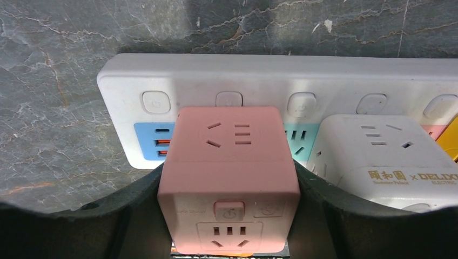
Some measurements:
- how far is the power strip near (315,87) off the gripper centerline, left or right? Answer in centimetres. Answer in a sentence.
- Lining my fingers up with the power strip near (315,87) takes a sideways move of 5 cm to the right.
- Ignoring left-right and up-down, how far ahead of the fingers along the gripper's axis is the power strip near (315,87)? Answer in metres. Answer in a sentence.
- The gripper's remaining advance to be level with the power strip near (315,87) is 0.02 m.
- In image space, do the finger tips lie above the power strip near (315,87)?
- No.
